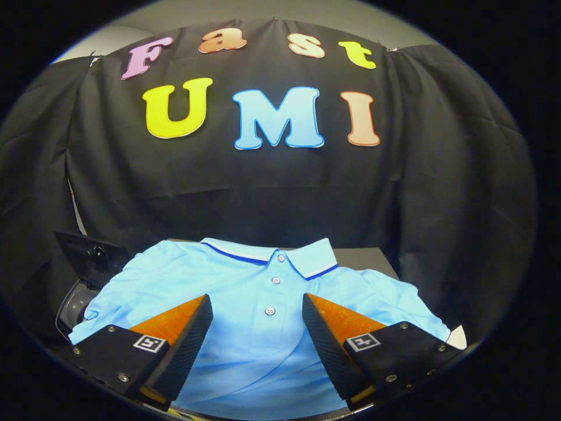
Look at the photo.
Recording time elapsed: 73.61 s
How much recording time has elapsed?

The elapsed recording time is 73.61 s.

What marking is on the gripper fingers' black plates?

Each plate has a small black-and-white square marker.

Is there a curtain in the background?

Yes, a black one.

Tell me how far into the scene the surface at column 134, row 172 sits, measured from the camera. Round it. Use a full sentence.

The camera sees the surface at column 134, row 172 at a depth of 25 inches.

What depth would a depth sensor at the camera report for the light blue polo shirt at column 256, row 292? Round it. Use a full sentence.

The light blue polo shirt at column 256, row 292 has a depth from the camera of 7 inches.

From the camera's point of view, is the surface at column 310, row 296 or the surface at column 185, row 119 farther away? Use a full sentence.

In this photo, of the surface at column 185, row 119 and the surface at column 310, row 296, the more distant one is the surface at column 185, row 119.

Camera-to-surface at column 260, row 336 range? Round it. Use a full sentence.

Relative to the camera, the surface at column 260, row 336 sits at a depth of 5 inches.

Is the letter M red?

No, it's blue.

